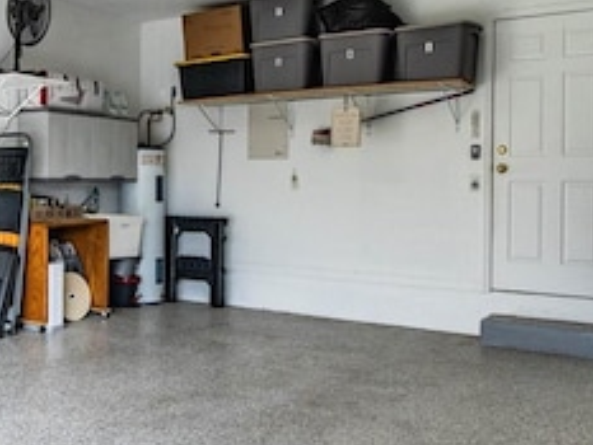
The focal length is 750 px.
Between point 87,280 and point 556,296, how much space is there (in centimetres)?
390

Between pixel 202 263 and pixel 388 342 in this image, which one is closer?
pixel 388 342

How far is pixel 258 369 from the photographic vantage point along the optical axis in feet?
16.9

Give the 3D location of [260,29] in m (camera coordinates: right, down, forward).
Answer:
(-0.35, -1.74, 6.79)

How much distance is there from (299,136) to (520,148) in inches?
76.7

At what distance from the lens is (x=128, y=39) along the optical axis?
791cm

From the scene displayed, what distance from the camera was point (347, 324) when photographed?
23.0 feet

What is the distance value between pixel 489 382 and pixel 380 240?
2179mm

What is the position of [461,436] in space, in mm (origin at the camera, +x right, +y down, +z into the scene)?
(773, 1052, 4037)

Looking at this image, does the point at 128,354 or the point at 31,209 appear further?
the point at 31,209

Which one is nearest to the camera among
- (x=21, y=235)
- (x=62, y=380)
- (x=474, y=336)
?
(x=62, y=380)

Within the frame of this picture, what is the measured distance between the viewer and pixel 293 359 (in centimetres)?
551

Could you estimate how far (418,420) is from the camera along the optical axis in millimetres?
4242

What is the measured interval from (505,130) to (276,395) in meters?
3.28

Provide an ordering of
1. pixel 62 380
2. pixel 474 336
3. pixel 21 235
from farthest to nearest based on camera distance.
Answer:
pixel 474 336 > pixel 21 235 > pixel 62 380

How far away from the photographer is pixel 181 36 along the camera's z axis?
7.73m

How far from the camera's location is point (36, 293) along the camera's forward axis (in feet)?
19.3

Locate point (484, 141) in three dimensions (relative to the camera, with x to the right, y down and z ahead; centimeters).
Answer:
(149, -69, 672)

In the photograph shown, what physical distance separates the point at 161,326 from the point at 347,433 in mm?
2825

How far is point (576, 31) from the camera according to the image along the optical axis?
6459mm

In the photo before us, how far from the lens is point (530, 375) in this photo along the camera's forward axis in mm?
5417

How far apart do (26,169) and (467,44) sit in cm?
360
